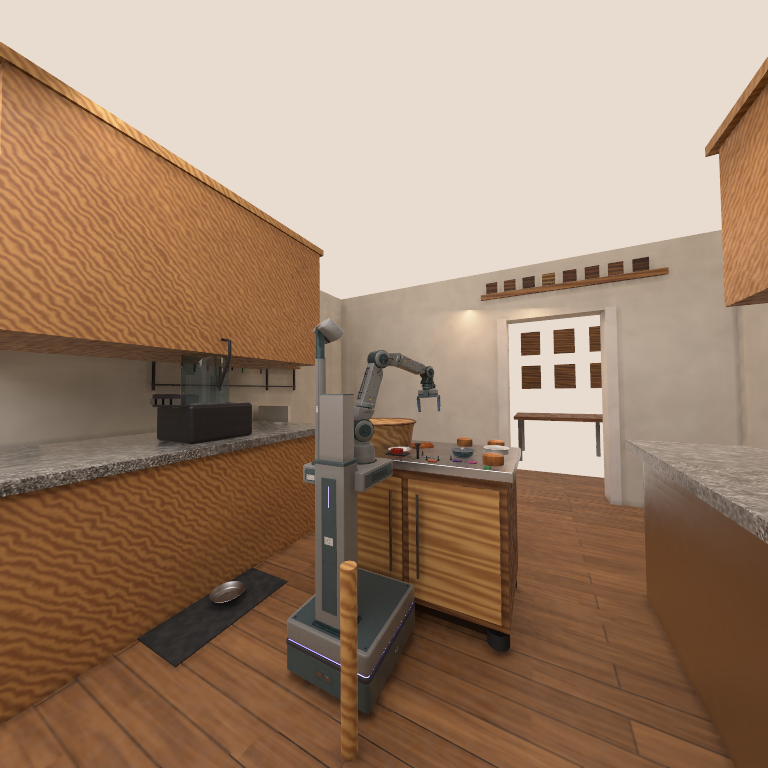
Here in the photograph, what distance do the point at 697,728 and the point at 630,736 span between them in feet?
0.892

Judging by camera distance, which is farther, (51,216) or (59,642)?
(51,216)

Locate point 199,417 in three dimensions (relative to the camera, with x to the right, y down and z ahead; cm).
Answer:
(-121.0, 22.0, 195.8)

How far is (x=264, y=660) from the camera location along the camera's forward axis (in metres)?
1.420

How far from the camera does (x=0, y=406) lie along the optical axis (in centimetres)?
185.4

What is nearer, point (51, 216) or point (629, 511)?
point (51, 216)

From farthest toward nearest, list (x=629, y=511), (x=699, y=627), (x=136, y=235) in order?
(x=629, y=511)
(x=136, y=235)
(x=699, y=627)

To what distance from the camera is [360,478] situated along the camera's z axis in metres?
1.313

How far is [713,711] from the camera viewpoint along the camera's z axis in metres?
1.126

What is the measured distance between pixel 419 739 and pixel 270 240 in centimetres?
310.4

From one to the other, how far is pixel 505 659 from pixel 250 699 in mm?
1143

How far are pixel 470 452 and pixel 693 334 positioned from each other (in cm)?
314.1

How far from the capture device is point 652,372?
3.193 metres

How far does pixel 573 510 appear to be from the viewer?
314.9 centimetres

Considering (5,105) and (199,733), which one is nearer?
(199,733)

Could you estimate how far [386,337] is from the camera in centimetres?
467.7

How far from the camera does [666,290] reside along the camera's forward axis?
124.11 inches

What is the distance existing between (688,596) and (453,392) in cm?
300.7

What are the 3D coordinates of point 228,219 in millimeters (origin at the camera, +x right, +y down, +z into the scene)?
(-1143, -1209, 2194)

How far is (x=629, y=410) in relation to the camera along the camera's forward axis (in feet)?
10.750

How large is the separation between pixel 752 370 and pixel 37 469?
5124 mm

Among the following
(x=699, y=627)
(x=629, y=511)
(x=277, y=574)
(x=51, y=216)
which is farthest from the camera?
(x=629, y=511)

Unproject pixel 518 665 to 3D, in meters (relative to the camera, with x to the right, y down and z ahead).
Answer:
(0.623, 1.303, 1.382)
